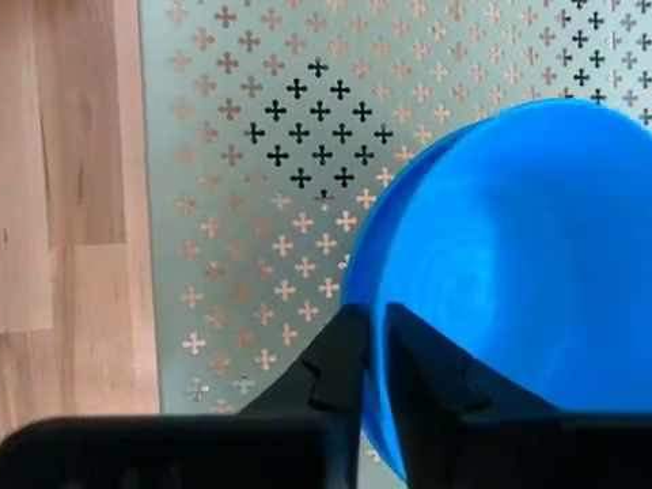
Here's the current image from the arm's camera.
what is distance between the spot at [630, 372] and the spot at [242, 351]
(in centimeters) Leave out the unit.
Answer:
12.8
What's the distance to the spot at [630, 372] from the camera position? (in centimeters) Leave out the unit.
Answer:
13.6
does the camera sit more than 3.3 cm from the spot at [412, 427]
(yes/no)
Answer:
Yes
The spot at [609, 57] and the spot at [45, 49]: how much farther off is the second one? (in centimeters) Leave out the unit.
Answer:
8.0
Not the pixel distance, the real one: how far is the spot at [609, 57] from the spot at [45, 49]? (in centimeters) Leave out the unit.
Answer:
30.1
